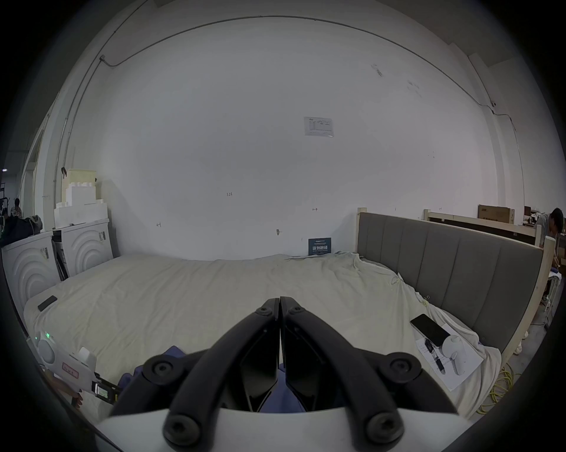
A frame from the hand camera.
front-most of pixel <333, 201>, pixel <282, 277> ... Pixel <282, 277>.
pixel <274, 167> distance from lens ... 1144 mm.
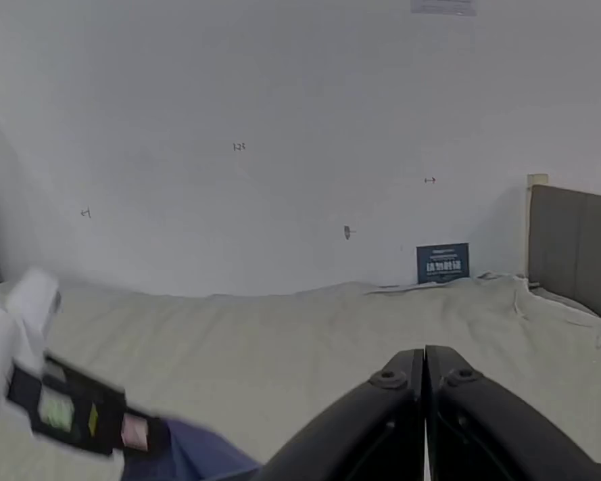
front-most of pixel <585, 330>, pixel <220, 300> ... Pixel <585, 330>.
pixel <531, 204> distance from lens ... 1031 mm.
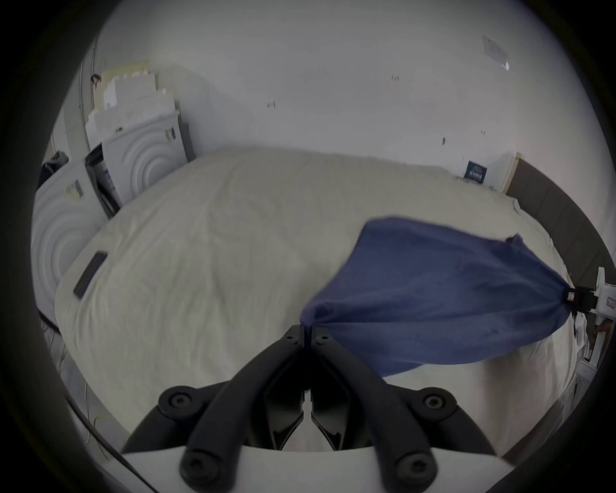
front-most of pixel <174, 176>, pixel <372, 257> ... Pixel <372, 257>.
pixel <304, 255> distance from lens ... 323 mm.
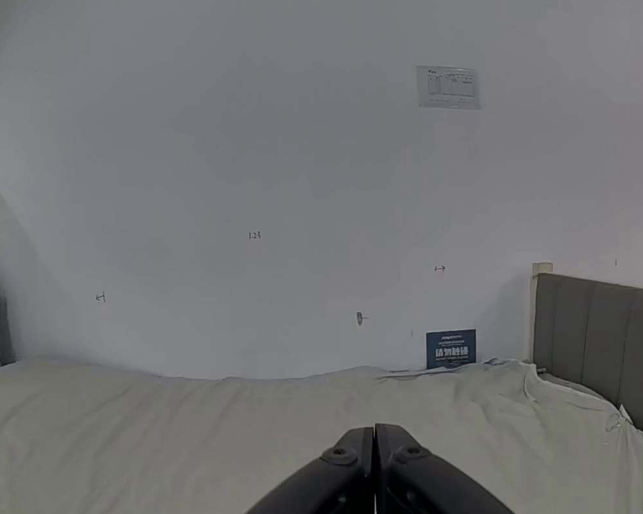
front-most of pixel <520, 502>, pixel <246, 480> ... Pixel <520, 502>.
pixel <390, 57> distance from lens ... 1171 mm.
